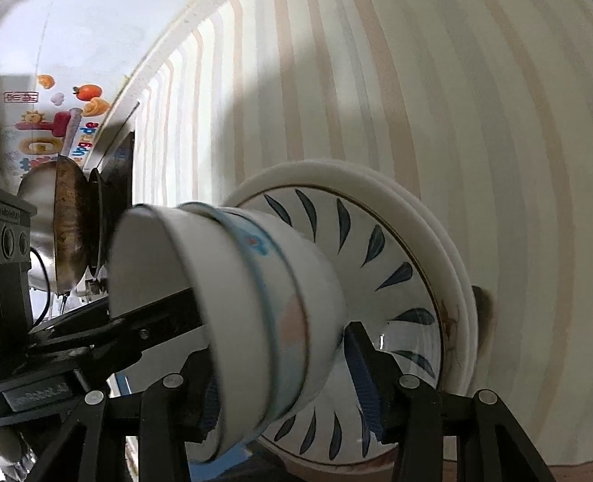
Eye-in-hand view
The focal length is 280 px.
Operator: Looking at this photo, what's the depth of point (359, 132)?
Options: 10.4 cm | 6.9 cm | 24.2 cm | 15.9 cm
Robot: 15.9 cm
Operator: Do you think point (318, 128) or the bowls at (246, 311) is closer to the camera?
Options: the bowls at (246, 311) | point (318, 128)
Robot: the bowls at (246, 311)
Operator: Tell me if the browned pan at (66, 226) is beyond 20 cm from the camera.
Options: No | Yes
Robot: Yes
